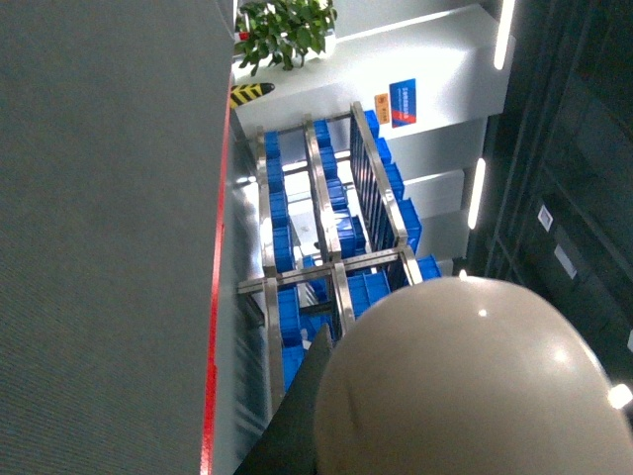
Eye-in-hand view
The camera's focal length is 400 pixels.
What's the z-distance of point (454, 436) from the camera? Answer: Roughly 6.8 centimeters
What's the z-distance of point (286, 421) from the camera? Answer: Roughly 9.0 centimeters
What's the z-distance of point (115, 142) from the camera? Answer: Roughly 39.3 centimeters
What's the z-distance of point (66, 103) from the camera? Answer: Roughly 33.0 centimeters
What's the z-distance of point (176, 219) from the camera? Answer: Roughly 49.5 centimeters
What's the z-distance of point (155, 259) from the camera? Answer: Roughly 41.7 centimeters
